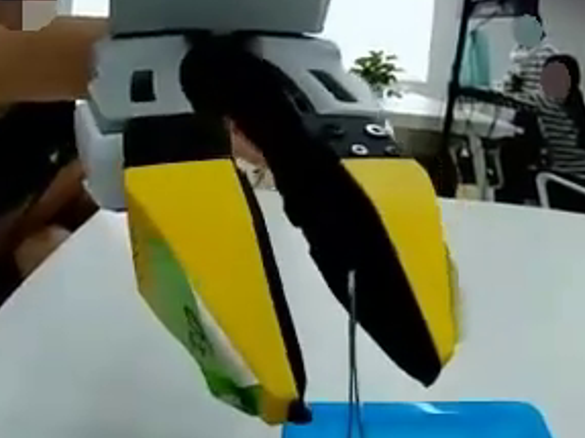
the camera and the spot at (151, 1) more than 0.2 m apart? No
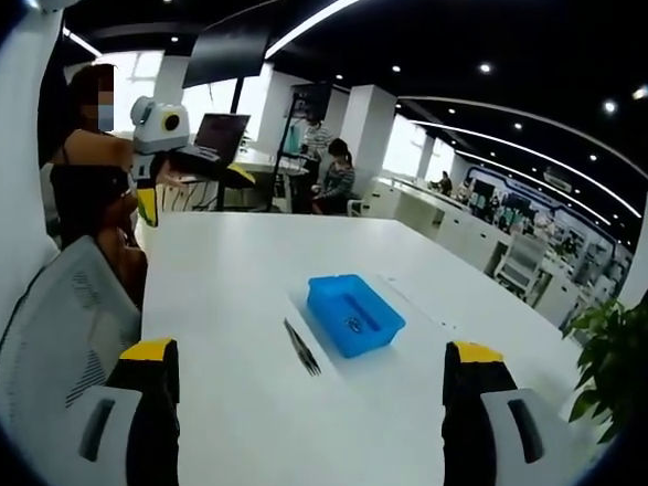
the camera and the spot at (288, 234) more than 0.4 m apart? Yes
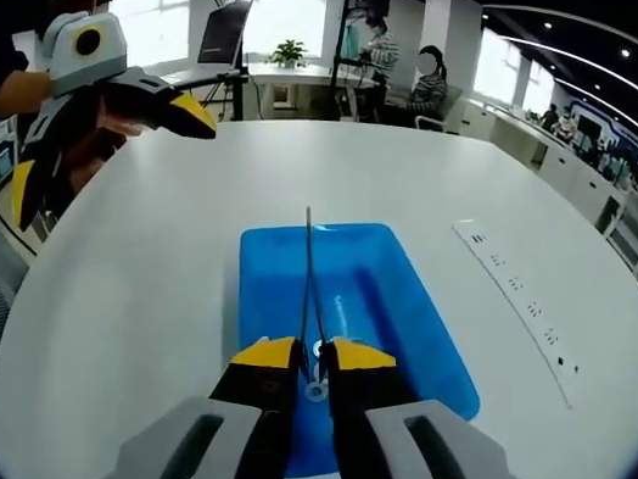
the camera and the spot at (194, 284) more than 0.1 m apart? Yes
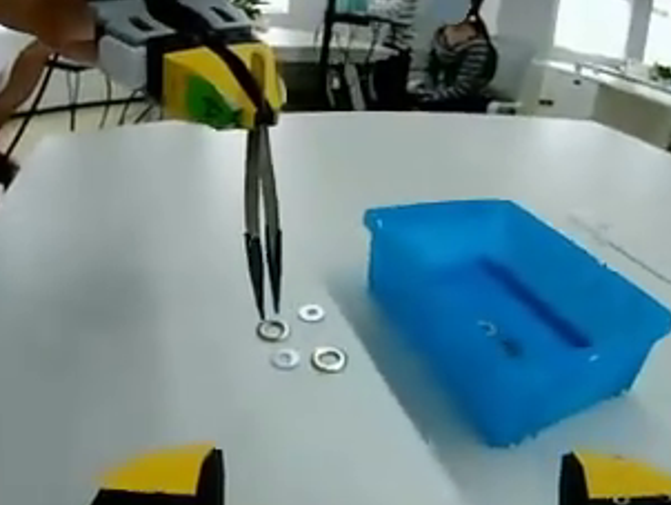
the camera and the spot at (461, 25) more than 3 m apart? No
